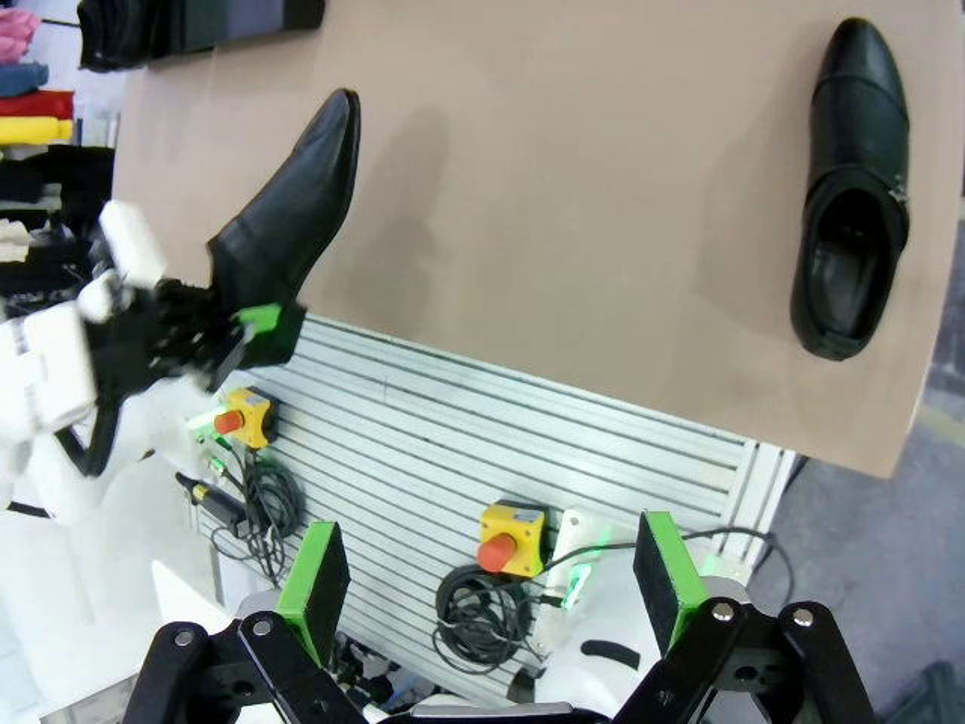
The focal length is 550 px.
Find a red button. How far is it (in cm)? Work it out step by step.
Location: (498, 549)
Opposite edges: (482, 567), (512, 537)
Size in pixels = sqrt((512 - 482)^2 + (567 - 537)^2) = 42 px
Physical size ≈ 5.0 cm
Depth = focal length * physical size / size in pixels = 550 * 5.0 / 42 = 65.5 cm
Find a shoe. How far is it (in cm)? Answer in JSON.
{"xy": [855, 207], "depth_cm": 30.4}
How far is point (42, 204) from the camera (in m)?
1.352
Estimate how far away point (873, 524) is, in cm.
109.4
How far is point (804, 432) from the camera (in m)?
0.404
